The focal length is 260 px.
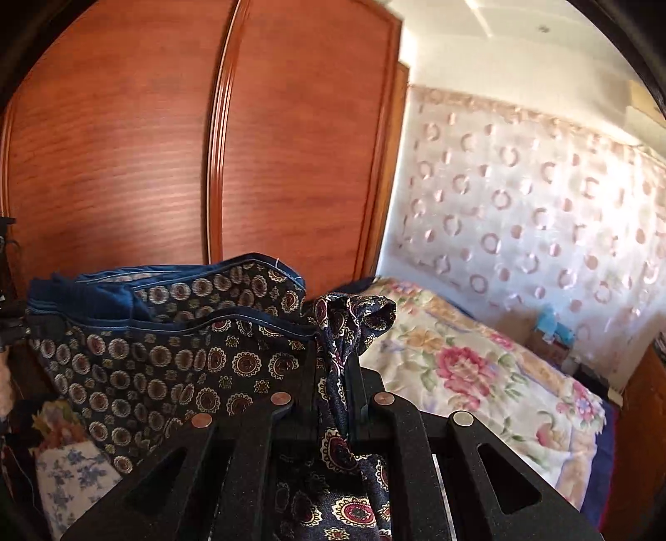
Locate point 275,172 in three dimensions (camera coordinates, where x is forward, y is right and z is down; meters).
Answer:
(0.871, -0.195, -0.408)

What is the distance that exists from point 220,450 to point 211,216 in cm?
83.6

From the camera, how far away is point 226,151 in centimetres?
70.4

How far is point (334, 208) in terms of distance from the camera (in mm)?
1159

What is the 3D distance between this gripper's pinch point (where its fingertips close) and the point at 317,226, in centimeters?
105.1

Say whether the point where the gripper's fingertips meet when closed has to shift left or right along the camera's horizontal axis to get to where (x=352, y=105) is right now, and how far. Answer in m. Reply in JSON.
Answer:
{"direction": "right", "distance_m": 0.098}

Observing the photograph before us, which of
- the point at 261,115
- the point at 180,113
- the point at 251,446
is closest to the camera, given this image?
the point at 251,446

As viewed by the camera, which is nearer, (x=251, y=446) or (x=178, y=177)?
(x=251, y=446)

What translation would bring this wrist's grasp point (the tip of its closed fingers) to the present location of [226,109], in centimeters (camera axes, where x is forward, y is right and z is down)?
(49.6, -32.0, -57.9)

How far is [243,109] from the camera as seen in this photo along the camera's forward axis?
664mm

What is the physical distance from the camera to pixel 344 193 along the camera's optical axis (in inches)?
45.83

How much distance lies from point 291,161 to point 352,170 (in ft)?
1.148

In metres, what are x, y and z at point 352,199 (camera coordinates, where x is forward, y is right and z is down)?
(1.222, 0.110, -0.415)

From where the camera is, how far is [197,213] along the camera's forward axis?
732 millimetres

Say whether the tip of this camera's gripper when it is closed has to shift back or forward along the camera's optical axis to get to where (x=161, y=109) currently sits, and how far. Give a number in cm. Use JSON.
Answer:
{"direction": "forward", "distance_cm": 35.6}

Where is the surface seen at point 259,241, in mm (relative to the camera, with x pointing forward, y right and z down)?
(952, -264, -165)

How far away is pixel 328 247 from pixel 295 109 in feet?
2.151

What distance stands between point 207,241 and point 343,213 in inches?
25.97

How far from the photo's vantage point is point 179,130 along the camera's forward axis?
56.1cm

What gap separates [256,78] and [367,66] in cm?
59.6

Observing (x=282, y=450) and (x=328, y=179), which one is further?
(x=328, y=179)

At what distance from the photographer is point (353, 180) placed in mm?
1165

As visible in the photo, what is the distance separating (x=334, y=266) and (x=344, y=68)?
0.964 metres

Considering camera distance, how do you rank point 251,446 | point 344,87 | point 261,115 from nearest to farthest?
point 251,446 → point 261,115 → point 344,87

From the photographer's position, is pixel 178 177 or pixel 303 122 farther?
pixel 303 122

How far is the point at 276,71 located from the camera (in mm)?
657

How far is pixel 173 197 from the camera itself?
0.653 meters
